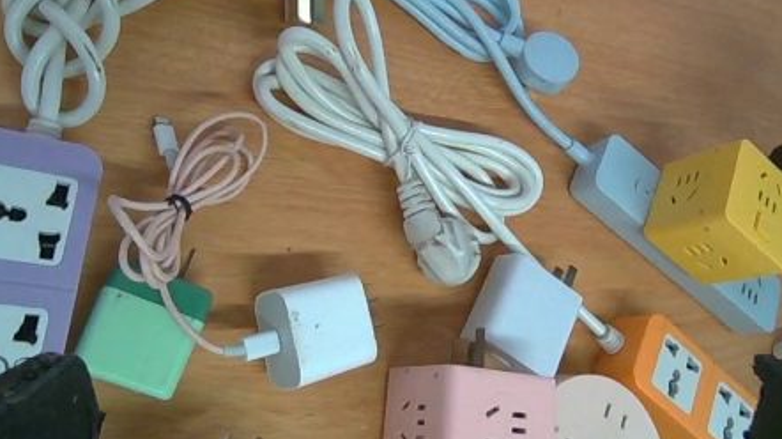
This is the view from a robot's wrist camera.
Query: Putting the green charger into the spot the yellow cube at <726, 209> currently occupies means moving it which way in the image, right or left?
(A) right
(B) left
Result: (A) right
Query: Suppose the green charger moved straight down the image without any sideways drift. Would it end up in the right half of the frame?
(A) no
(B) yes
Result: (A) no
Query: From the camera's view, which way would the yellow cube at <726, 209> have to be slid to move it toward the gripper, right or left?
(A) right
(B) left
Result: (B) left
